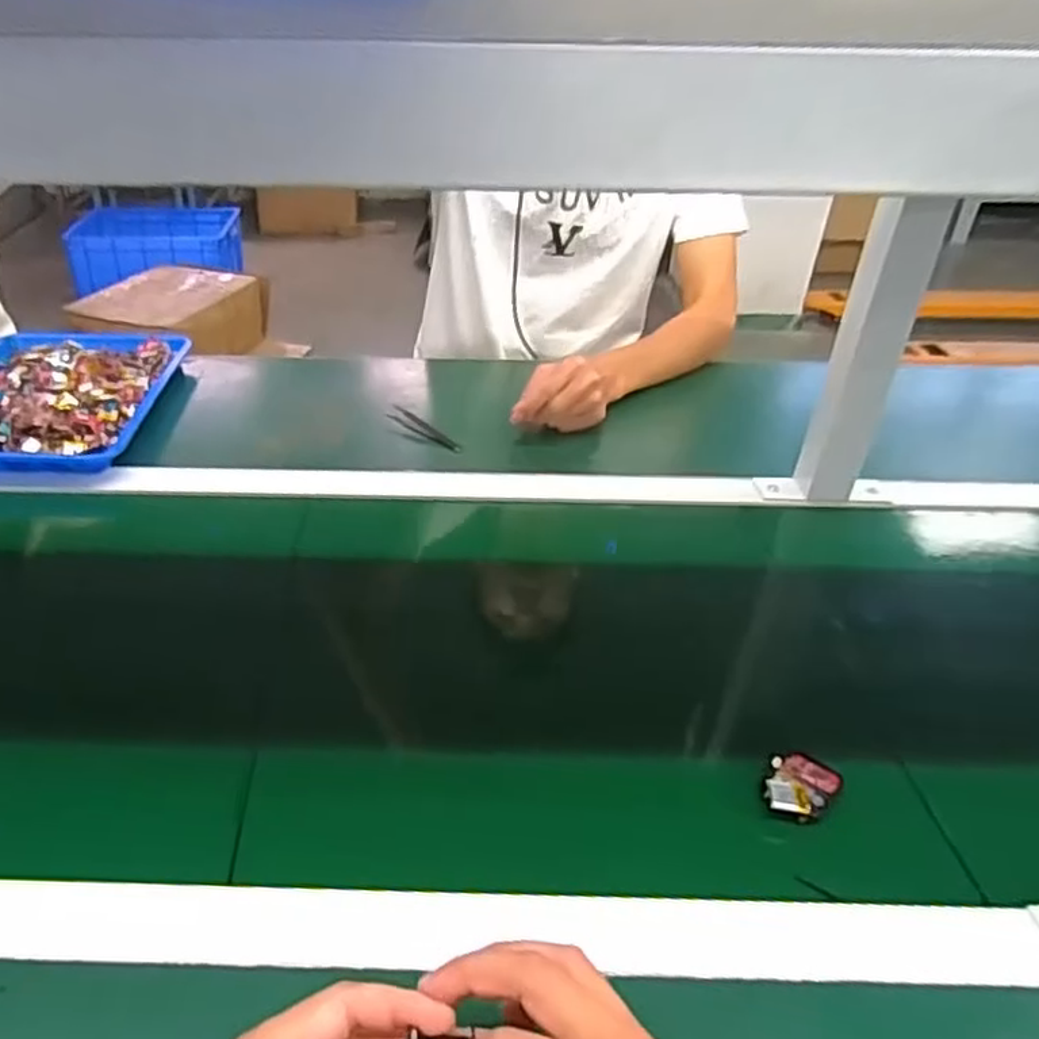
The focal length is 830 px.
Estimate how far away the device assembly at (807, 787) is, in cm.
50.2
